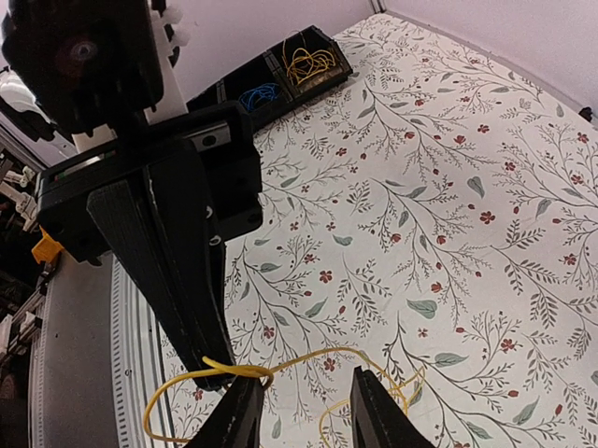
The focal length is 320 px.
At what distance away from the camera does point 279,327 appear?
363 mm

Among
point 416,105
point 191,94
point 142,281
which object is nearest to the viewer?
point 142,281

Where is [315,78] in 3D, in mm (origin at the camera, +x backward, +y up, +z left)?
(-548, 264, -28)

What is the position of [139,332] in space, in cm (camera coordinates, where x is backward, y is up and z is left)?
(-46.4, -18.5, 26.8)

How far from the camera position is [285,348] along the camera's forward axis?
34.6 centimetres

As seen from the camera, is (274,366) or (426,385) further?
(274,366)

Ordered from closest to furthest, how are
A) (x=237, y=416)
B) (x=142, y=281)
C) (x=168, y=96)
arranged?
1. (x=237, y=416)
2. (x=142, y=281)
3. (x=168, y=96)

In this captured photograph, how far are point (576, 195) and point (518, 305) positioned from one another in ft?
0.508

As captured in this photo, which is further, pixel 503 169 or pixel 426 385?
pixel 503 169

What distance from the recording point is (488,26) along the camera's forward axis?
0.423 meters

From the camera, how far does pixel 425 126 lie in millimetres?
423

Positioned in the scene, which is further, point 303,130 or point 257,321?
point 303,130

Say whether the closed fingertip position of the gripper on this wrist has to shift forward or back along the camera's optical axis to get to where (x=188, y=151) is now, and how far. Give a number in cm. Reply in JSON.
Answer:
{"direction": "forward", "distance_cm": 1.8}

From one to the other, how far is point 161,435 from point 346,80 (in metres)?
0.670

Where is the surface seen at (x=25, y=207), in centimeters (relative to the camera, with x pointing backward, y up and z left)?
(-108.6, 6.5, 126.3)

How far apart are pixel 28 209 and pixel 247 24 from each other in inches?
50.22

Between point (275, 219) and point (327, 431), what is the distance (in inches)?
11.42

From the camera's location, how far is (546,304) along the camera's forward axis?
0.239 m

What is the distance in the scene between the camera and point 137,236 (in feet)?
0.319

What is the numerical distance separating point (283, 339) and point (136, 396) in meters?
0.268

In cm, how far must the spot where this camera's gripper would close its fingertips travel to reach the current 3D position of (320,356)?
24.8

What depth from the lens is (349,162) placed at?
45.1 cm

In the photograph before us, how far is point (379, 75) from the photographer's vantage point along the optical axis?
0.535m

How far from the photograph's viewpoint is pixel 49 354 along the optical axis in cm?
56.9

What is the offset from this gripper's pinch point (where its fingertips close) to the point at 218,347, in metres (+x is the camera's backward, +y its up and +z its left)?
(-0.001, 0.012, 0.028)

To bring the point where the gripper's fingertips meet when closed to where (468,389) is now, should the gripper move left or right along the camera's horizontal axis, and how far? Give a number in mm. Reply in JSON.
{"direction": "right", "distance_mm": 154}

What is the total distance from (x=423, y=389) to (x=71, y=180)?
312 millimetres
